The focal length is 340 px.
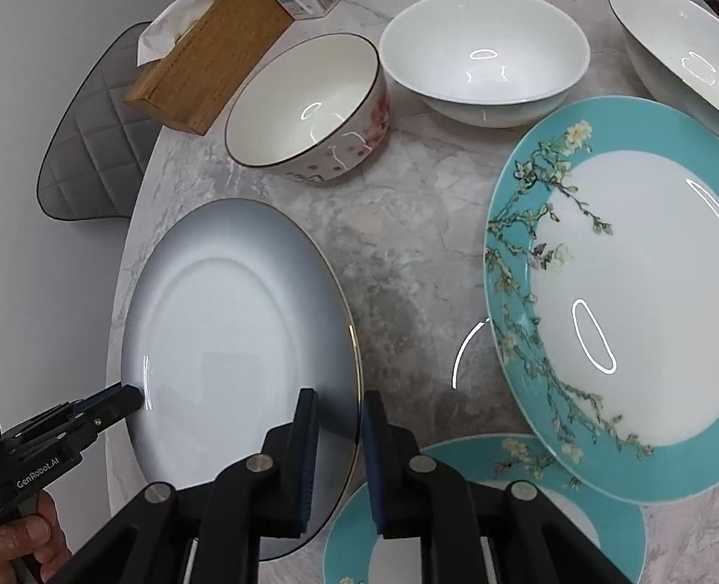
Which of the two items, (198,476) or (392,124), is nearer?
(198,476)

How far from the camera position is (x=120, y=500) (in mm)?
272

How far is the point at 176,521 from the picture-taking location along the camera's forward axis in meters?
0.054

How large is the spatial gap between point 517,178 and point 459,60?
5.18 inches

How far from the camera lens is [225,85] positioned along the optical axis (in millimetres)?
299

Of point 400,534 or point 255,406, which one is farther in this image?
point 255,406

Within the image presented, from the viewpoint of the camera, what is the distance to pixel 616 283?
0.451 ft

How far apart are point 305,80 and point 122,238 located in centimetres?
86.2

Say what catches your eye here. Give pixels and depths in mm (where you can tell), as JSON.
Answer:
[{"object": "large teal floral plate", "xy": [637, 292]}, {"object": "pink-flowered bowl", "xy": [302, 105], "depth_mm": 247}, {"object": "smaller teal plate", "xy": [390, 565], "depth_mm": 149}, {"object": "grey-rimmed white plate", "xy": [225, 347], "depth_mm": 150}, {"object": "wooden tissue box", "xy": [215, 55], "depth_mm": 269}]

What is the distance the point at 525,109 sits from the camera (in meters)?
0.131

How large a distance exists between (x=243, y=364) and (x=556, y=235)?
16.9 cm

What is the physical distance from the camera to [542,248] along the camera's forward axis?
0.154 m

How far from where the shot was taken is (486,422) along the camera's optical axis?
0.152 meters

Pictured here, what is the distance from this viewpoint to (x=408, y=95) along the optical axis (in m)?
0.213

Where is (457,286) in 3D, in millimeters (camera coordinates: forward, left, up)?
(174, -52, 3)

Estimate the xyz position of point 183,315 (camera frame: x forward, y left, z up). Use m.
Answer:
(0.164, 0.095, -0.012)

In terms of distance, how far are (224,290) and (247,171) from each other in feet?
0.512

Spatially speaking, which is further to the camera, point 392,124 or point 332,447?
point 392,124
